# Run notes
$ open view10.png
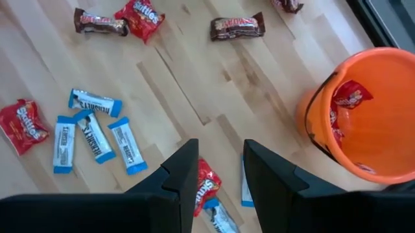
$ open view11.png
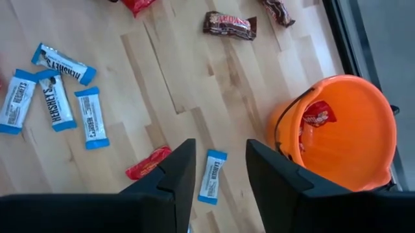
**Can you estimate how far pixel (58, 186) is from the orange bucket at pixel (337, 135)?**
It's about 0.472 m.

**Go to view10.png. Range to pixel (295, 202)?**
Depth: 0.060 m.

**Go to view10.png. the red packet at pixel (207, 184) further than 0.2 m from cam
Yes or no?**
yes

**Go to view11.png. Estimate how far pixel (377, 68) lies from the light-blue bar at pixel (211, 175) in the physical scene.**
roughly 1.732 m

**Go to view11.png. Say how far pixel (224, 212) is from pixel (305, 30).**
~0.386 m

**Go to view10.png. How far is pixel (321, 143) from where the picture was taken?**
It's 0.279 m away.

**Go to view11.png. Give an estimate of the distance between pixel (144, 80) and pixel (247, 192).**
I'd say 0.273 m.

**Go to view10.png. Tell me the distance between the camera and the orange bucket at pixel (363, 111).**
I'd say 0.357 m.

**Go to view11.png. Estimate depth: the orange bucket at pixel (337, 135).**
0.373 m from the camera.

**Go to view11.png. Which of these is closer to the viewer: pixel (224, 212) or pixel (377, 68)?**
pixel (224, 212)

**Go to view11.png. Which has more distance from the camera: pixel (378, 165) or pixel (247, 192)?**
Pixel (247, 192) is the more distant one.

